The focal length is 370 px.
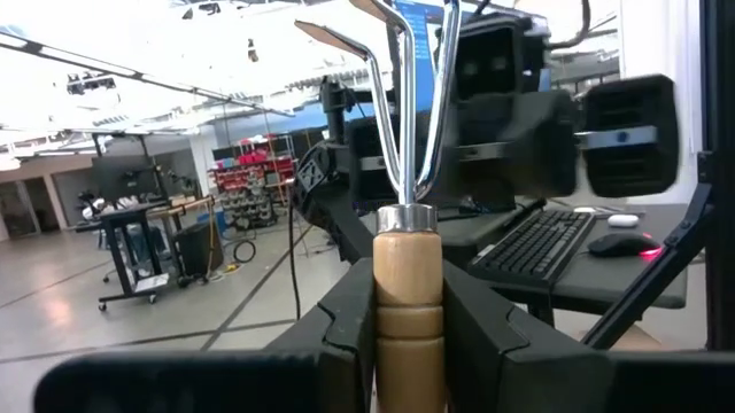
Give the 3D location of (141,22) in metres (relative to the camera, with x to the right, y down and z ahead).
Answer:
(-2.813, -2.306, 4.522)

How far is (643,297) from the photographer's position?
0.414 meters

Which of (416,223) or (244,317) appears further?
(244,317)

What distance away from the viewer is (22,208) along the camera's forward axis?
17.211 ft

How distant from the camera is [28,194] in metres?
5.240

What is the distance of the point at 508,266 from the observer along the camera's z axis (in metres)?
0.697

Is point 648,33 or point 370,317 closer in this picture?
point 370,317

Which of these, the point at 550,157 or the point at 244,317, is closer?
the point at 550,157

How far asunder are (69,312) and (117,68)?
292.0 centimetres

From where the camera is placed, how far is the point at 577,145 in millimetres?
201

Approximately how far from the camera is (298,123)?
18.710 feet

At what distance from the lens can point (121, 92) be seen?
518.6cm

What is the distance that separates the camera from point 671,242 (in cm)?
41.3

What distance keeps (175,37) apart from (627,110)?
228.51 inches

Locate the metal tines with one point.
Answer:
(404, 92)

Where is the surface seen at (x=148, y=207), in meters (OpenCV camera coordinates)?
(-2.403, -0.030, 3.999)

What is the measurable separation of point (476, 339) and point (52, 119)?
6647mm

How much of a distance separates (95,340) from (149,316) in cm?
42.5
